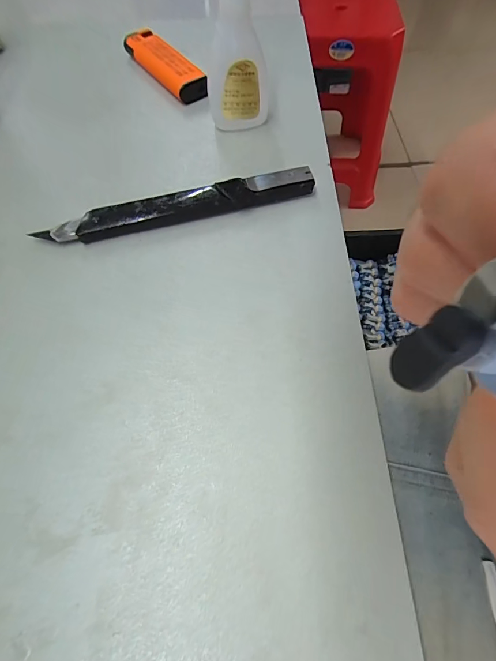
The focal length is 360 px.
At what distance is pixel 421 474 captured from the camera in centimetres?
27.7

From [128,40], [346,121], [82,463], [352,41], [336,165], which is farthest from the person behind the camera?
[346,121]

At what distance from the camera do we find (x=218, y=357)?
152 mm

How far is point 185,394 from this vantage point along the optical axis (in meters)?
0.14

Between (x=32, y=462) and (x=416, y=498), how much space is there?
10.33 inches

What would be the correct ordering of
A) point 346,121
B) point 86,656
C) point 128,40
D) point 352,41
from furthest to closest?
point 346,121
point 352,41
point 128,40
point 86,656

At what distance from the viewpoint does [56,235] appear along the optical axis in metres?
0.18

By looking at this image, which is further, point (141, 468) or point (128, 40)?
point (128, 40)

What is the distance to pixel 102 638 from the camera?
108mm

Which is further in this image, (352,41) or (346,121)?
(346,121)

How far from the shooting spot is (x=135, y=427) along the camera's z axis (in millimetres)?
139

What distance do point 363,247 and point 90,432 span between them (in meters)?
1.03

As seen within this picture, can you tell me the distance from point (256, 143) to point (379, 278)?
0.89m

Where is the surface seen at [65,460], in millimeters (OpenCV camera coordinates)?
(-67, 48, 133)

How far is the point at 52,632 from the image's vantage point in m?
0.11

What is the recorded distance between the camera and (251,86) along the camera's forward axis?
20.2 cm

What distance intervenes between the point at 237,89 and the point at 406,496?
30.0cm

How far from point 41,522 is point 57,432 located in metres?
0.03

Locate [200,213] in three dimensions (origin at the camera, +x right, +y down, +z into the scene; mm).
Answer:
(-25, -61, 186)

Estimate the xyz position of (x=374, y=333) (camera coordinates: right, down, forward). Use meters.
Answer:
(0.334, 0.007, 0.953)

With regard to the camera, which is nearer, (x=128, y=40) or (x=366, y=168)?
(x=128, y=40)

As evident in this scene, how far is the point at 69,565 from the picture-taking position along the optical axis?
0.12 m
